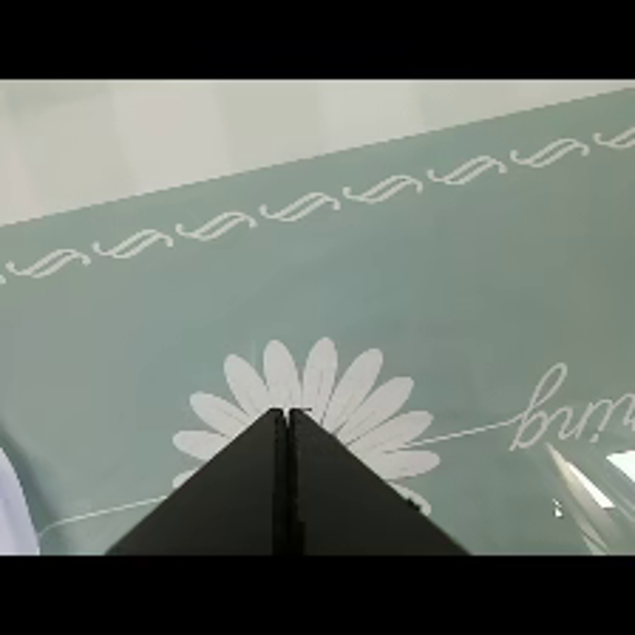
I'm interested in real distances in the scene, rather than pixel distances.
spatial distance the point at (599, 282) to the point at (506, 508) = 11.4 cm
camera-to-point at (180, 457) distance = 30.6 cm
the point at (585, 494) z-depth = 32.4 cm
